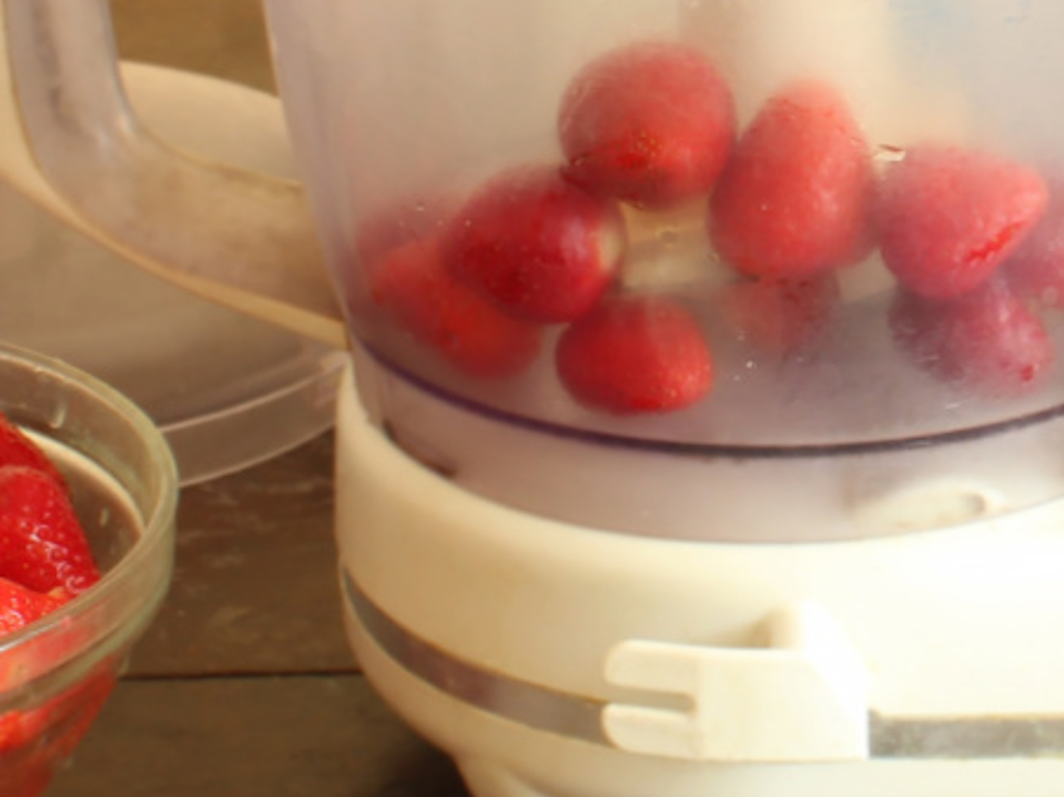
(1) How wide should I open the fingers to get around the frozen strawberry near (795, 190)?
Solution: Around 2.7 cm
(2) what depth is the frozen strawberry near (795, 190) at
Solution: Around 62.7 cm
